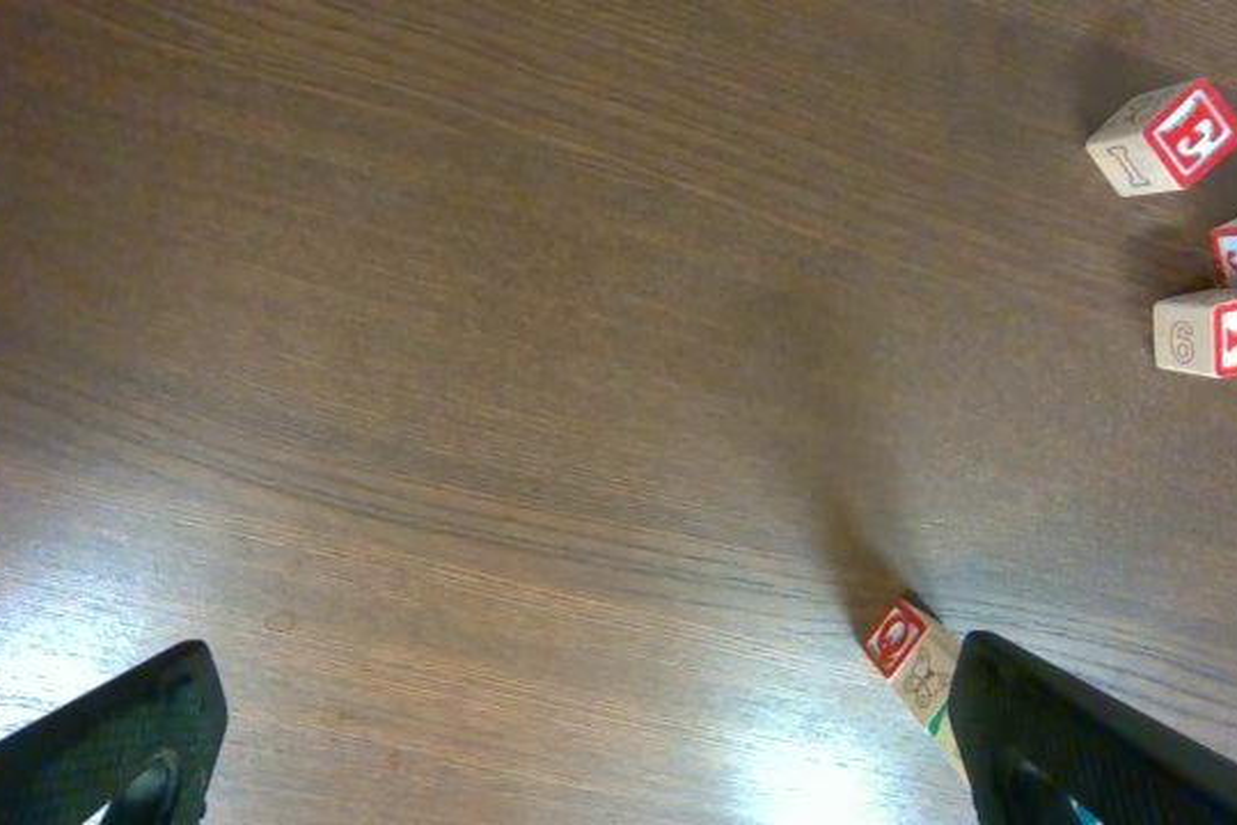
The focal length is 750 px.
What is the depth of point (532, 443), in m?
0.318
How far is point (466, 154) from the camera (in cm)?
29.3
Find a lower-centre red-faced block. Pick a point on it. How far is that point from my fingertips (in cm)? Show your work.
Where the fingertips would meet: pixel (586, 678), depth ~ 9.5 cm
Lower-centre red-faced block: pixel (1219, 328), depth ~ 29.2 cm
Ahead = object depth - fingertip depth = 29.2 - 9.5 = 19.7 cm
Right of the fingertips ~ 25.0 cm
Down from the fingertips ~ -6.8 cm
Distance = sqrt(ahead**2 + right**2 + down**2) = sqrt(19.7**2 + 25.0**2 + (-6.8)**2) = 32.5 cm
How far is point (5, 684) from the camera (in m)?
0.326
